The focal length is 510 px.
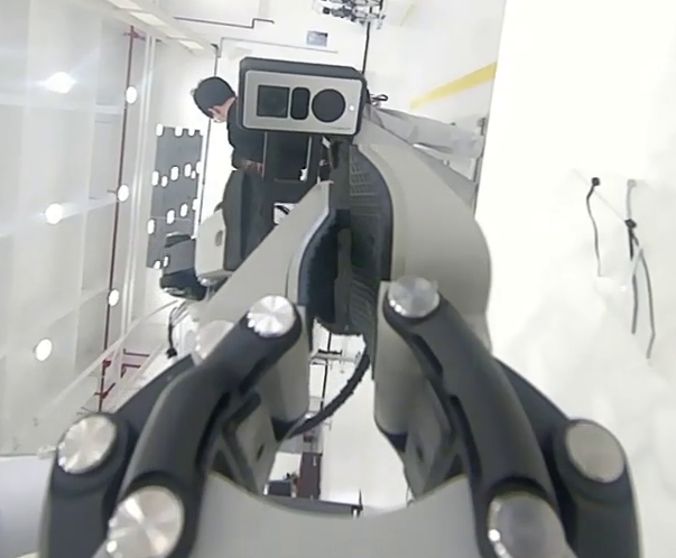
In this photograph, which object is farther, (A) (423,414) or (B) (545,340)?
(B) (545,340)

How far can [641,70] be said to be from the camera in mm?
317

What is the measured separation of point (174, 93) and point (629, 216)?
7664 millimetres

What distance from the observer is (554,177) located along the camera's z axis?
1.443 feet

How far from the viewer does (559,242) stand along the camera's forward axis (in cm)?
42.3

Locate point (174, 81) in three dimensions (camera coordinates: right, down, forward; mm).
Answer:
(-2428, -2957, 6944)

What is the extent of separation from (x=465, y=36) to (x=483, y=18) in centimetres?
33.2

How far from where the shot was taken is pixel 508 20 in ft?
1.92

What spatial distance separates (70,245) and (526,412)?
6973mm

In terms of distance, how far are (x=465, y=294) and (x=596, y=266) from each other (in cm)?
31.3

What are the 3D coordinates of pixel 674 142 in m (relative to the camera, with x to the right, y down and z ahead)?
(0.201, -0.083, 0.284)

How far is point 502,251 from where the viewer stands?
559 mm

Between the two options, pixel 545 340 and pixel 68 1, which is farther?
pixel 68 1

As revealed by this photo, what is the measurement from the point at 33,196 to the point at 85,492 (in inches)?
254.96

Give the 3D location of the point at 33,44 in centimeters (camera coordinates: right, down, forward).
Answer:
(-342.1, -264.0, 516.1)

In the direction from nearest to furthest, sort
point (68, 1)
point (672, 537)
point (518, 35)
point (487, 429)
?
point (487, 429) → point (672, 537) → point (518, 35) → point (68, 1)

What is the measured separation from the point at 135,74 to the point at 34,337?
371.7cm

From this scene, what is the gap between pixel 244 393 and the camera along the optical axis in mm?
83

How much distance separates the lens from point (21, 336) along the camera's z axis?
5.64m

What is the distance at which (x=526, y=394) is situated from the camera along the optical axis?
85 millimetres

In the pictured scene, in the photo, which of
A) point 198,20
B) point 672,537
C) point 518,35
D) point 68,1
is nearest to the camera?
point 672,537

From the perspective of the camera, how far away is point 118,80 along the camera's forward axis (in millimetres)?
6575
